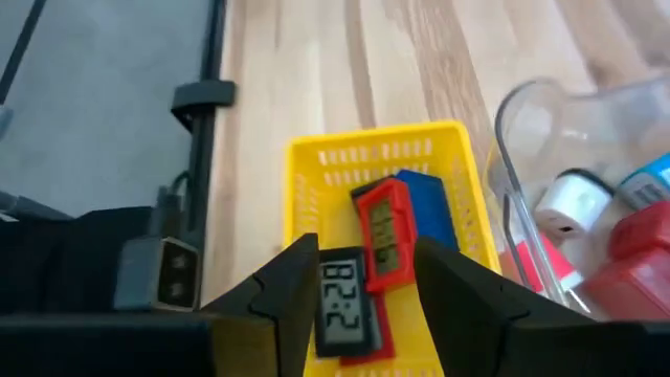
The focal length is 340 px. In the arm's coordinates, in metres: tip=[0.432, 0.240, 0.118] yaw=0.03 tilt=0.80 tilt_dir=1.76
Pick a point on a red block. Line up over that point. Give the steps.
Red block: at (641, 234)
Where the gripper would land: (380, 292)
Error right in the picture ≈ 0.147 m
Error up in the picture ≈ 0.029 m
Picture right, in the arm's axes = (cos(yaw), sin(yaw)) = (cos(0.03), sin(0.03)) = (1.000, 0.030)
Picture up, in the arm's axes = (-sin(yaw), cos(yaw)) = (-0.030, 1.000)
Move = error right * picture right + error up * picture up = 0.147 * (1.000, 0.030) + 0.029 * (-0.030, 1.000) = (0.146, 0.033) m
New position = tip + move = (0.432, 0.240) + (0.146, 0.033) = (0.578, 0.273) m
Length of the move = sqrt(0.146^2 + 0.033^2) = 0.150 m
Lined up to begin with (within 0.02 m)? 0.150 >= 0.02, so no
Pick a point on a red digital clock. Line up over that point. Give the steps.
Red digital clock: at (384, 203)
Where the gripper would land: (380, 292)
Error right in the picture ≈ 0.006 m
Error up in the picture ≈ 0.053 m
Picture right, in the arm's axes = (cos(yaw), sin(yaw)) = (cos(0.03), sin(0.03)) = (1.000, 0.030)
Picture up, in the arm's axes = (-sin(yaw), cos(yaw)) = (-0.030, 1.000)
Move = error right * picture right + error up * picture up = 0.006 * (1.000, 0.030) + 0.053 * (-0.030, 1.000) = (0.004, 0.053) m
New position = tip + move = (0.432, 0.240) + (0.004, 0.053) = (0.436, 0.293) m
Length of the move = sqrt(0.004^2 + 0.053^2) = 0.053 m
Lined up to begin with (within 0.02 m)? 0.053 >= 0.02, so no
